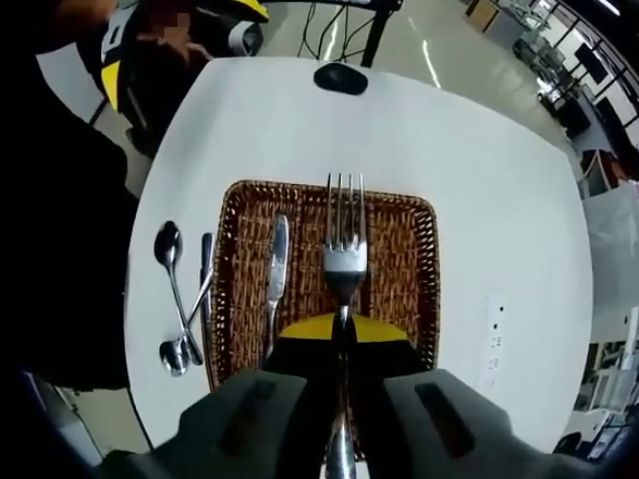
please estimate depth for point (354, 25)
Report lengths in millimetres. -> 1624 mm
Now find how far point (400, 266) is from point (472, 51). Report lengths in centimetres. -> 353 cm
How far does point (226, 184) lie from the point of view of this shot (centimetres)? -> 30 cm
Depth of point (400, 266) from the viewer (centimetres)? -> 29 cm
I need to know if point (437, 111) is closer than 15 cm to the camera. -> No
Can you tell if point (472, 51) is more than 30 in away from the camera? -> Yes
